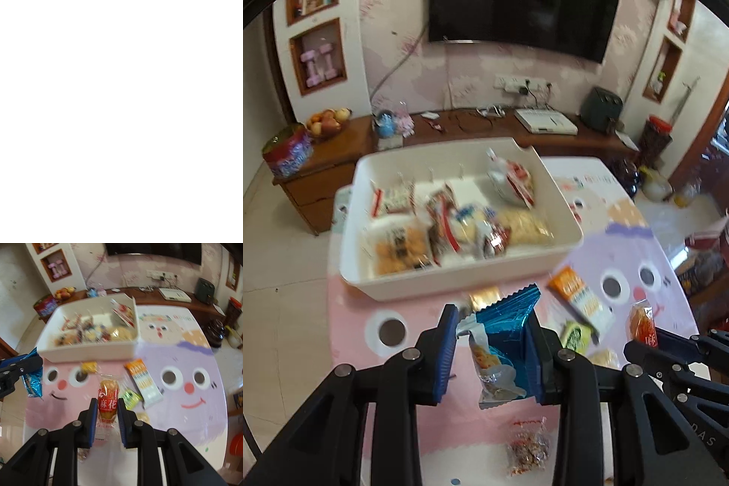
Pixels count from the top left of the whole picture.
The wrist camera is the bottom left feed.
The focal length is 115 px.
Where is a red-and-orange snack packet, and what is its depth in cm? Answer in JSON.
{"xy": [108, 398], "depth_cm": 11.0}
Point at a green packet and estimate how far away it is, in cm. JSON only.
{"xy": [131, 398], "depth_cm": 25.4}
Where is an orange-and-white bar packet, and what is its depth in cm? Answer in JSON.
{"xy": [144, 385], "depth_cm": 25.9}
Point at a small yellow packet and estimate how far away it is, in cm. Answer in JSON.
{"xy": [89, 367], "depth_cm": 31.3}
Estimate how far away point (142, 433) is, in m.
0.06
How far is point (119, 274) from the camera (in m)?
0.95
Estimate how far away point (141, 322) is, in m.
0.38
